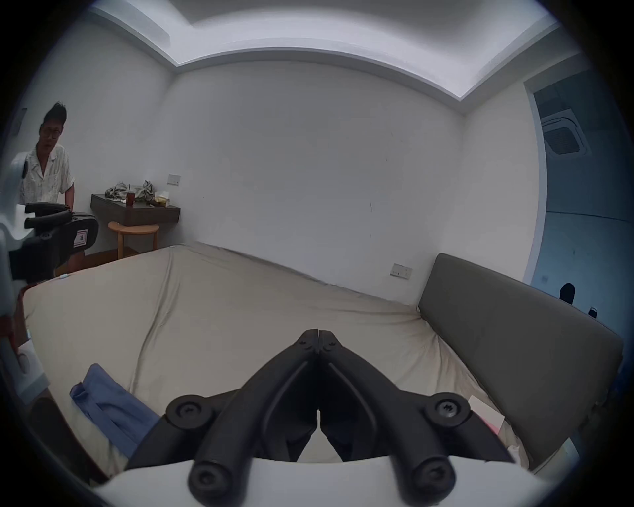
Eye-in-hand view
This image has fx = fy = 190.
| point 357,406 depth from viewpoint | 56mm. |
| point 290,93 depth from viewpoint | 1197mm. |
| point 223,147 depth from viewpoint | 1316mm. |
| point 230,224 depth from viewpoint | 1432mm. |
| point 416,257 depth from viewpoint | 1381mm. |
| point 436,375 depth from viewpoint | 597mm. |
